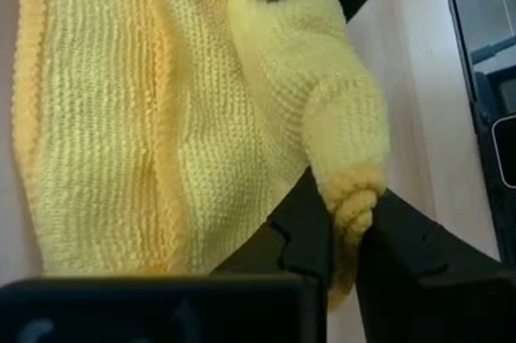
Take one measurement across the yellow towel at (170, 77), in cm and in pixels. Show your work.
Real span ≈ 7.6 cm
Edges: (16, 69), (376, 88)
Span in pixels = √((376 - 16)² + (88 - 69)²) = 361 px
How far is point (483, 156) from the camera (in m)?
0.254
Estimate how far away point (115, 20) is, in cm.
10.5
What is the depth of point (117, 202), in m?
0.092
